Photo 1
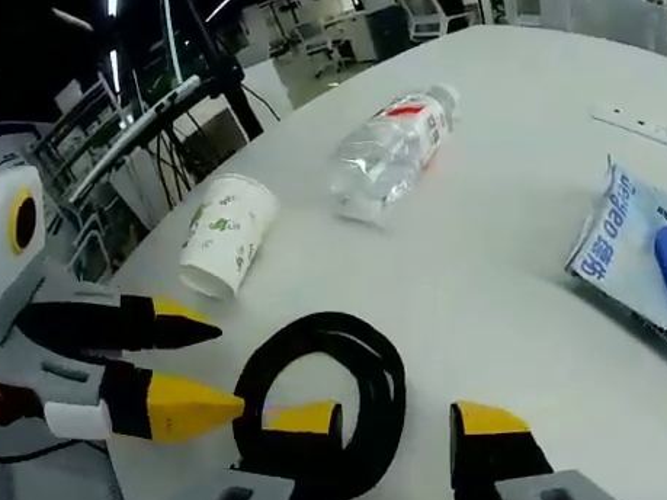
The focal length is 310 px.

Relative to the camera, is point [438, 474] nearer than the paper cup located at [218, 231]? Yep.
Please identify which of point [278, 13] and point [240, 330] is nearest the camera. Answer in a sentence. Of point [278, 13] and point [240, 330], the one in front from the camera's view is point [240, 330].
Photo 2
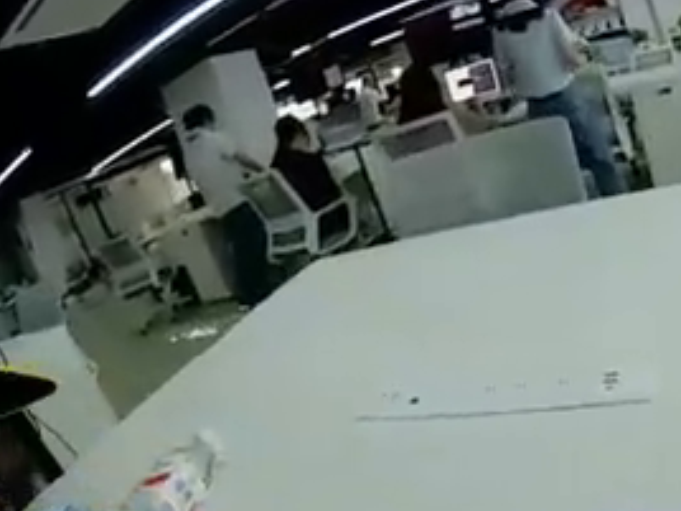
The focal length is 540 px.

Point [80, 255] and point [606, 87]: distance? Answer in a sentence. The direct distance between point [80, 255] and point [606, 87] works out to 512.6 centimeters.
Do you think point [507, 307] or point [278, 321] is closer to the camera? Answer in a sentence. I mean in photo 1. Of point [507, 307] and point [278, 321], the one in front from the camera's view is point [507, 307].
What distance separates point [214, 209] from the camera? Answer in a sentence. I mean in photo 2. The camera is separated from point [214, 209] by 384.4 centimeters.
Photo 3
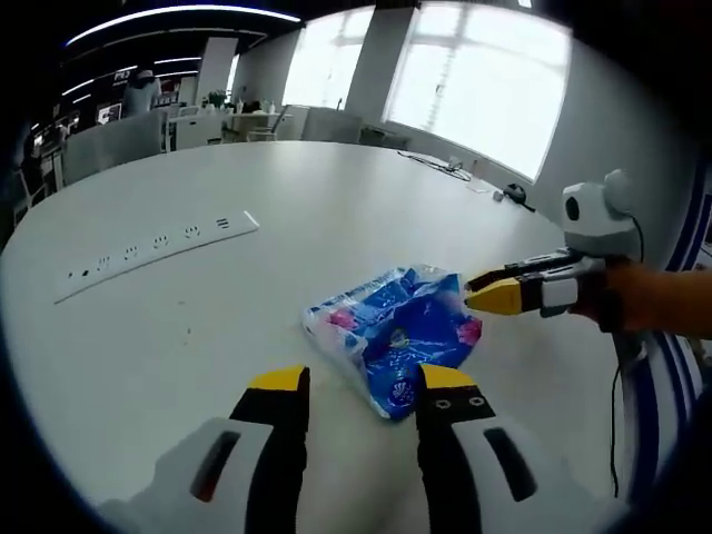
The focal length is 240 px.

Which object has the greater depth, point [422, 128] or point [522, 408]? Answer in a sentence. Checking point [422, 128] against point [522, 408], the farther from the camera turns out to be point [422, 128].
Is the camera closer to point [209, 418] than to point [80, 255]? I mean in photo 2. Yep.
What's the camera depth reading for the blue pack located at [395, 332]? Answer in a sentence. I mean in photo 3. The z-distance from the camera to the blue pack located at [395, 332] is 16.3 centimeters.
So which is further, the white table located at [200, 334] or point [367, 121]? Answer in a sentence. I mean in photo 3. Between the white table located at [200, 334] and point [367, 121], the greater distance from the camera belongs to point [367, 121].
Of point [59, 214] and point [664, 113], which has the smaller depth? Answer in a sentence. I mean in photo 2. The nearer to the camera, of point [59, 214] and point [664, 113], is point [664, 113].
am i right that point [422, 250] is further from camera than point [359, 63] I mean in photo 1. Nope.
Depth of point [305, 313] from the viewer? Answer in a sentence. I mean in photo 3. The distance from the camera to point [305, 313] is 17.4 centimeters.
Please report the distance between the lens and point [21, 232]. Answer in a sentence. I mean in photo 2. The distance between the lens and point [21, 232] is 501.7 centimeters.
